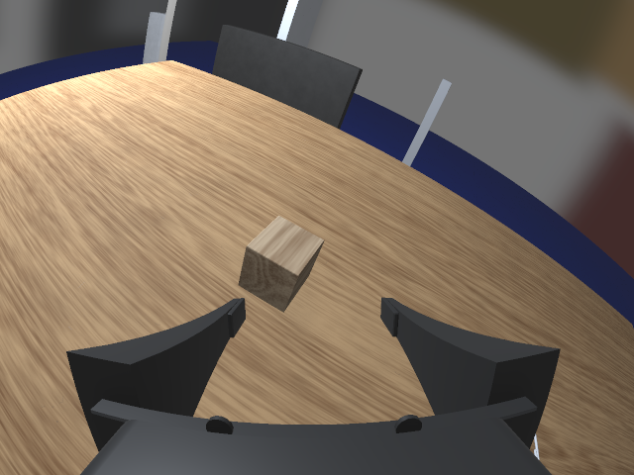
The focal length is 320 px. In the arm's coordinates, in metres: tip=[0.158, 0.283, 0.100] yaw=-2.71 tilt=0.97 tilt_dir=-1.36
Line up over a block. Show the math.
Block: at (279, 262)
Going straight down, the gripper lands at: (270, 389)
Error right in the picture: about -0.010 m, after correcting for the viewing angle (in raw pixels, the point is right of the landing spot)
Error up in the picture: about 0.088 m
Picture right, in the arm's axes = (cos(yaw), sin(yaw)) = (cos(-2.71), sin(-2.71)) = (-0.908, -0.418)
Picture up, in the arm's axes = (-sin(yaw), cos(yaw)) = (0.418, -0.908)
Move = error right * picture right + error up * picture up = -0.010 * (-0.908, -0.418) + 0.088 * (0.418, -0.908) = (0.046, -0.076) m
Goal = tip + move = (0.158, 0.283) + (0.046, -0.076) = (0.204, 0.207) m
Length of the move = sqrt(0.046^2 + (-0.076)^2) = 0.089 m
Lined up before moving (within 0.02 m)? 0.089 >= 0.02, so no
